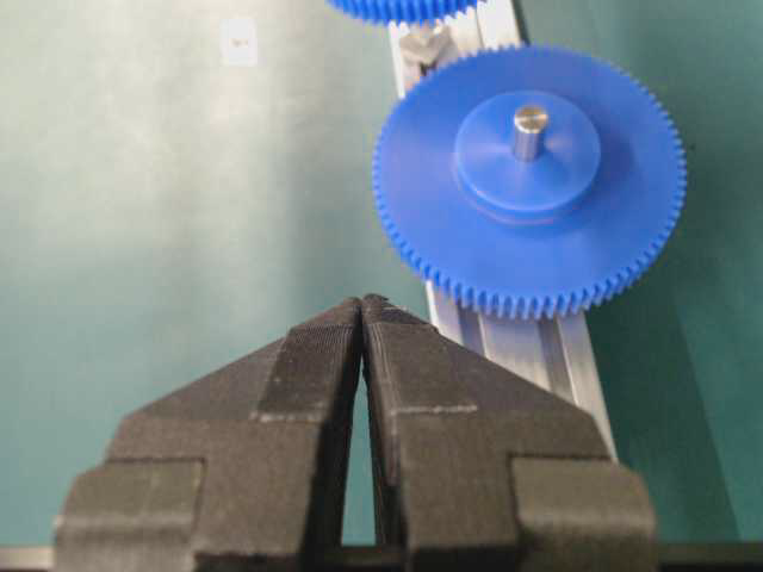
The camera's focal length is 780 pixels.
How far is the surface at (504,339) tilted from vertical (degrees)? 88
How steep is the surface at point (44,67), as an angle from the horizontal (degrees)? 0
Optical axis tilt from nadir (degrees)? 26
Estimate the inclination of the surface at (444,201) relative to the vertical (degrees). 87
